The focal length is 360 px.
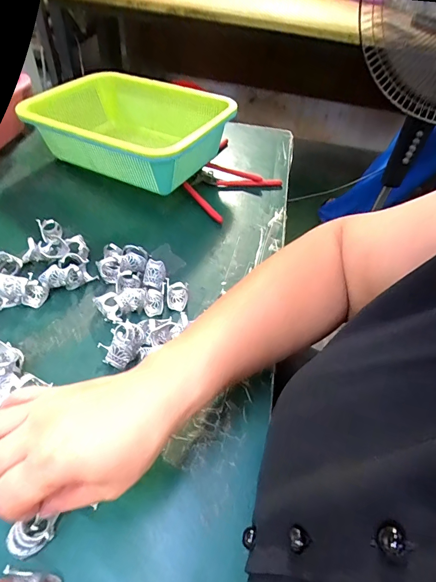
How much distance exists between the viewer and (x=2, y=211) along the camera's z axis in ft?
1.510

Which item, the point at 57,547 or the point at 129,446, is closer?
the point at 129,446

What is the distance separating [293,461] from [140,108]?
1.836ft

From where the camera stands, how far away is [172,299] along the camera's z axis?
0.387 meters

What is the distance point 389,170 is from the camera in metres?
0.935

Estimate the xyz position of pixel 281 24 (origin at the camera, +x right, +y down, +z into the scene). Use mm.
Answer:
(184, -776, 1051)

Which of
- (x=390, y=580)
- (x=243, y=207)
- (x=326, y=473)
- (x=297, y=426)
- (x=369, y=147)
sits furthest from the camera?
(x=369, y=147)

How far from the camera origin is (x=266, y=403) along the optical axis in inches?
12.79

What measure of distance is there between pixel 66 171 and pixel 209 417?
1.365 ft

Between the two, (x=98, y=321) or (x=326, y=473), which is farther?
(x=98, y=321)

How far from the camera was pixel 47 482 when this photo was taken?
7.59 inches

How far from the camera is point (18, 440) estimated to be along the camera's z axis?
8.11 inches

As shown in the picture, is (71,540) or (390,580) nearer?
(390,580)

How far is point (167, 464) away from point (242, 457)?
0.197 ft

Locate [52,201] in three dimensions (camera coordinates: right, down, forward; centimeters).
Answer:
(-21.9, -11.8, 47.7)

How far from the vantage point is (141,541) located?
24.9 centimetres

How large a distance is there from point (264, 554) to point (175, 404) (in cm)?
9.1

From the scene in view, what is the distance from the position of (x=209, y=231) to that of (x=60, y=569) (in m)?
0.360

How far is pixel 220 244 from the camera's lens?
17.76 inches

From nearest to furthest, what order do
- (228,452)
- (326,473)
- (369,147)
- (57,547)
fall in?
(326,473) < (57,547) < (228,452) < (369,147)

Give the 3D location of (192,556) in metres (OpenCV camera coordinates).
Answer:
(-0.017, 0.181, 0.246)

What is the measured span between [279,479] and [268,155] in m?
0.513

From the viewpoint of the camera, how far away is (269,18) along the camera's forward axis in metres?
1.036
